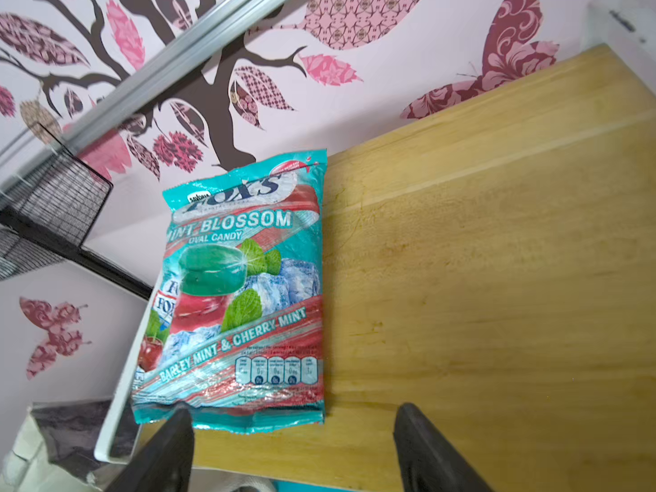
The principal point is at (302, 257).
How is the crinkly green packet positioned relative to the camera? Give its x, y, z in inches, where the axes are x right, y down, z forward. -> (-1.3, 2.0, 6.1)
